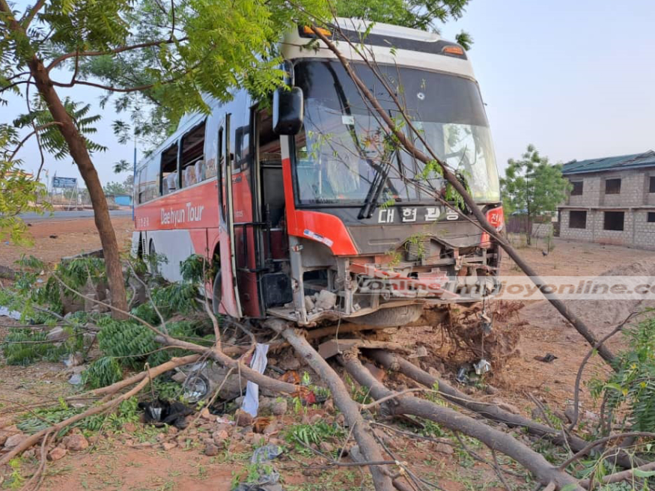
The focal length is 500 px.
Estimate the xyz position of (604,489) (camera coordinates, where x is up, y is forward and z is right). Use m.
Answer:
(-1.15, 2.31, 1.31)

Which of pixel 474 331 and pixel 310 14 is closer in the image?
pixel 310 14

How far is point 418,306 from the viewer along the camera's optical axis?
5420 mm

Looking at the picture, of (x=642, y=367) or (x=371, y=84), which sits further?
(x=371, y=84)

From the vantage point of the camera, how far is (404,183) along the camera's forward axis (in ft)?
16.1

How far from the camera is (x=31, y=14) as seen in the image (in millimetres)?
4851

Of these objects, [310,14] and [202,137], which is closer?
[310,14]

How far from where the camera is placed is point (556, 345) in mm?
8099

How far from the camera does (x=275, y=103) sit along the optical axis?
4.43 m

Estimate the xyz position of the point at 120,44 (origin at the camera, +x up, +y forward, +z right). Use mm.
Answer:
(2185, 5430, -2245)

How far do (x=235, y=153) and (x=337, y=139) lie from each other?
1.46 meters

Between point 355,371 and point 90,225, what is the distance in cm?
2558

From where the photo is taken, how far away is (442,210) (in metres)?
5.08

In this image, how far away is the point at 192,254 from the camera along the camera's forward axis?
23.9 ft

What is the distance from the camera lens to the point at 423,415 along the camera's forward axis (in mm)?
3698

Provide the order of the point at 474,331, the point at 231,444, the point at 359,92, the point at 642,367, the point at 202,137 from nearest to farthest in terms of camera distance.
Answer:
the point at 642,367
the point at 231,444
the point at 359,92
the point at 474,331
the point at 202,137

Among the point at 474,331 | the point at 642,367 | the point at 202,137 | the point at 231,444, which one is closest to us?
the point at 642,367

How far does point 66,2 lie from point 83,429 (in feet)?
11.3

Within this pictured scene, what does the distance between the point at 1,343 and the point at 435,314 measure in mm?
5270

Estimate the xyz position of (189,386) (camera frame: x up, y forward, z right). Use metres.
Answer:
(-1.44, 5.07, -1.41)

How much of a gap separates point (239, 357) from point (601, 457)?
395cm

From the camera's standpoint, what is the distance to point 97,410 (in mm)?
3944

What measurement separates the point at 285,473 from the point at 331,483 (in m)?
0.33
